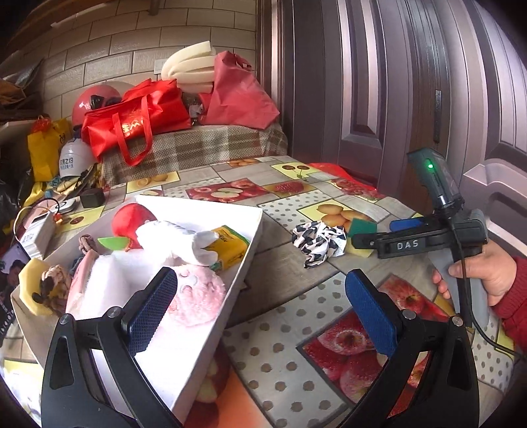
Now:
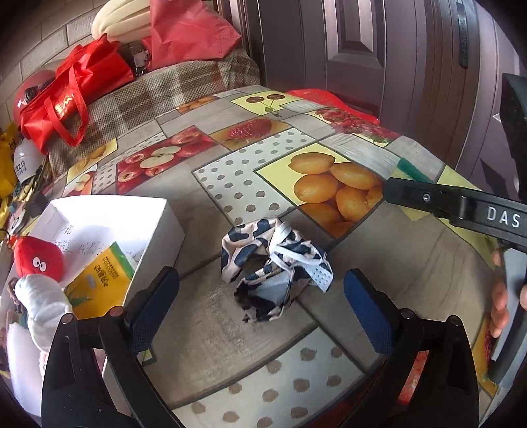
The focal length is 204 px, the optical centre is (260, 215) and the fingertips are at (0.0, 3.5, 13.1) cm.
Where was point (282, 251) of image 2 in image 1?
[324, 231]
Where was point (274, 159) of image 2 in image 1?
[307, 205]
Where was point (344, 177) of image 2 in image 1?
[349, 217]
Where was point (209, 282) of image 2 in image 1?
[282, 253]
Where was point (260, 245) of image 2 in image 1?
[313, 230]
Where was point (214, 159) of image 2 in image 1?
[270, 200]
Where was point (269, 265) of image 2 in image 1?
[318, 238]
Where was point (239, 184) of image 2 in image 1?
[289, 215]
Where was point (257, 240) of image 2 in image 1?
[312, 227]
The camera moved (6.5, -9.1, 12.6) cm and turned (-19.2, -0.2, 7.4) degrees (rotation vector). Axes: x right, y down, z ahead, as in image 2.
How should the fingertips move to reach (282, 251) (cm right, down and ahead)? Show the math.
Match in image 1: (324, 231)
Lens distortion: small
With the camera's turn undone = (324, 231) rotated by (19.2, 0.2, -7.4) degrees = (324, 153)
Shift in y = 153 − 251 = -98 px
Pixels from centre = 153 − 215 = -62 px
Depth = (focal length × move down − pixels from centre × move ahead) ÷ shift = (204 × (-9.1) − (-62) × 12.6) ÷ (-98) = (-1856.4 − (-781.2)) ÷ (-98) = -1075.2 ÷ (-98) = 11.0 cm
Right of the camera = (x − centre x) × depth ÷ focal length = (282 − 260) × 11.0 ÷ 204 = 1.2 cm
Down from the camera = (y − centre y) × depth ÷ focal length = (251 − 215) × 11.0 ÷ 204 = 1.9 cm
From the fingertips = (right, down, depth) − fingertips = (1.2, 1.9, 11.0) − (0.0, 3.5, 13.1) = (1.2, -1.6, -2.1) cm
If I closed now, would that point be between the fingertips? no
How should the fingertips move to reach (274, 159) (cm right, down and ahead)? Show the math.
Match in image 1: (307, 205)
Lens distortion: small
With the camera's turn undone = (307, 205) rotated by (19.2, 0.2, -7.4) degrees = (305, 126)
Shift in y = 126 − 159 = -33 px
Pixels from centre = 126 − 215 = -89 px
Depth = (focal length × move down − pixels from centre × move ahead) ÷ shift = (204 × (-9.1) − (-89) × 12.6) ÷ (-33) = (-1856.4 − (-1121.4)) ÷ (-33) = -735 ÷ (-33) = 22.3 cm
Right of the camera ≈ 1.5 cm
Down from the camera ≈ -6.4 cm
From the fingertips = (right, down, depth) − fingertips = (1.5, -6.4, 22.3) − (0.0, 3.5, 13.1) = (1.5, -9.9, 9.2) cm
If I closed now, would that point be between the fingertips? no
